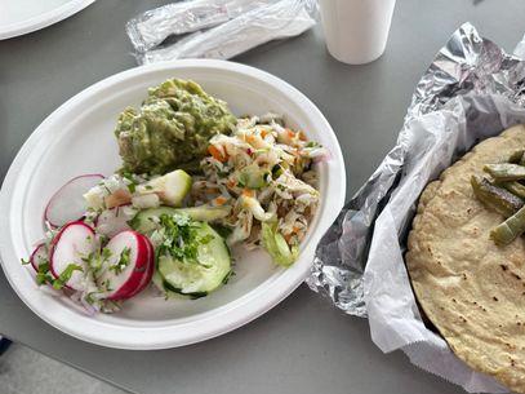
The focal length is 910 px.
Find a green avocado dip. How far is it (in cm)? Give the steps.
Location: (170, 128)
Edges: (120, 154), (225, 102)
Span in the image = √((225 - 120)² + (154 - 102)²) = 117 px
Actual span ≈ 8.8 cm
Distance = focal length × actual span / span in the image = 910 × 8.8 / 117 = 68.4 cm
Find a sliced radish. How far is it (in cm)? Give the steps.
Location: (129, 266)
Edges: (116, 299), (137, 231)
Span in the image = √((137 - 116)² + (299 - 231)²) = 71 px
Actual span ≈ 5.0 cm
Distance = focal length × actual span / span in the image = 910 × 5.0 / 71 = 64.1 cm
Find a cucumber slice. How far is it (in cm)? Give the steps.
Location: (192, 212)
Edges: (129, 221), (228, 209)
Span in the image = √((228 - 129)² + (221 - 209)²) = 100 px
Actual span ≈ 7.4 cm
Distance = focal length × actual span / span in the image = 910 × 7.4 / 100 = 67.3 cm
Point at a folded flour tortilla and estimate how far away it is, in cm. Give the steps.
Location: (483, 269)
Edges: (480, 142), (490, 375)
Span in the image = √((490 - 480)² + (375 - 142)²) = 233 px
Actual span ≈ 15.7 cm
Distance = focal length × actual span / span in the image = 910 × 15.7 / 233 = 61.3 cm
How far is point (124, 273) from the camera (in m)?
0.641
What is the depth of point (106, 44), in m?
0.812
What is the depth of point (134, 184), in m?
0.678
